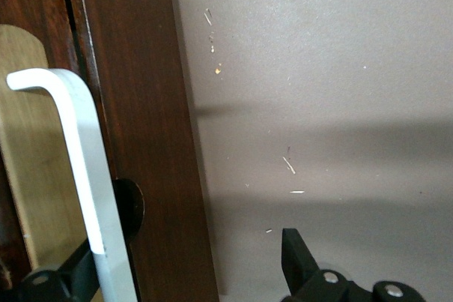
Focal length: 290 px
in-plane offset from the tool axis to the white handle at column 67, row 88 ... left 4.9 cm, up 8.1 cm
